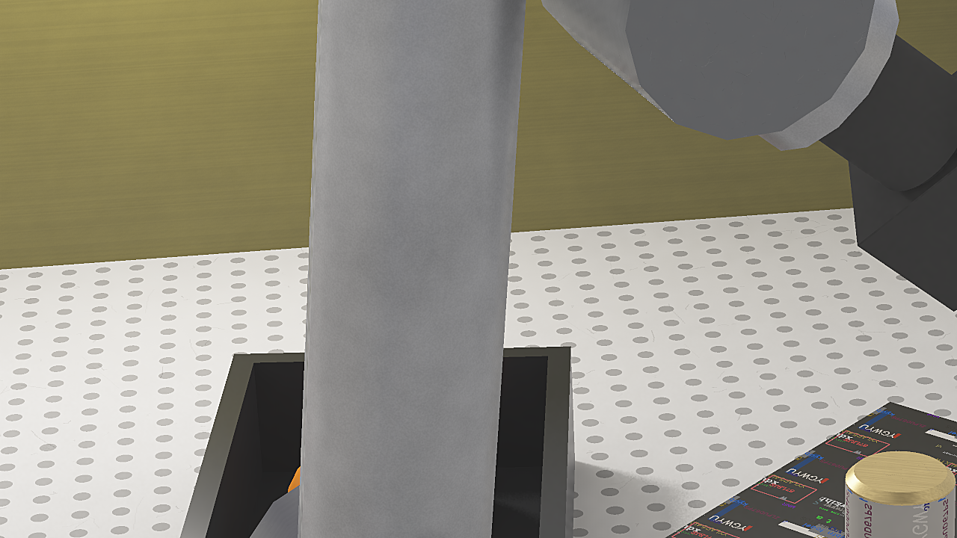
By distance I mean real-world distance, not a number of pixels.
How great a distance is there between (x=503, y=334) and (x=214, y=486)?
48.3 centimetres

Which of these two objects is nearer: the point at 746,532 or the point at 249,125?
the point at 746,532

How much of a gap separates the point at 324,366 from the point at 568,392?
1.860 feet

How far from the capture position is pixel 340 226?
1062mm

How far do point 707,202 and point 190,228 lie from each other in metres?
0.372

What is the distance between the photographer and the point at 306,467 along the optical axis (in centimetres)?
111.1

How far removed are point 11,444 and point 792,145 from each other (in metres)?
0.801

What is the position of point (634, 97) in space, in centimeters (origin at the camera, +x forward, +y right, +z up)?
(204.6, 11.0, 12.2)

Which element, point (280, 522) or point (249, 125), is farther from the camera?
point (249, 125)

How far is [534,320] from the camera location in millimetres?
1928

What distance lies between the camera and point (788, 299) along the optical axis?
1943 mm

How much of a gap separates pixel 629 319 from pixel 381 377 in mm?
860

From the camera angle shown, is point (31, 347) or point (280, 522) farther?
point (31, 347)

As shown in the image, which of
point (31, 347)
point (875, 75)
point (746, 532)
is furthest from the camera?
point (31, 347)

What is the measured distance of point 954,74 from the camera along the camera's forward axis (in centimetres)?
116.4

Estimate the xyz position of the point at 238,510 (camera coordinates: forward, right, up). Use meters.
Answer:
(1.623, -0.135, -0.136)

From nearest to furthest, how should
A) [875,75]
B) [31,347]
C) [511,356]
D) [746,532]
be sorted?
[875,75] → [746,532] → [511,356] → [31,347]

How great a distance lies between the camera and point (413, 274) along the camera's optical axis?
1059 mm

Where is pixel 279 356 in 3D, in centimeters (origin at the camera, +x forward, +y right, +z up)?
(170.8, -11.7, -5.2)

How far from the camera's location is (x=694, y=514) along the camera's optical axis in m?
1.660

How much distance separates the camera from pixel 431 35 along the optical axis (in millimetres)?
1027

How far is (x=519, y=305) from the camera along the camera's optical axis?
6.406 feet

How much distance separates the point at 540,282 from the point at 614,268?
56 mm
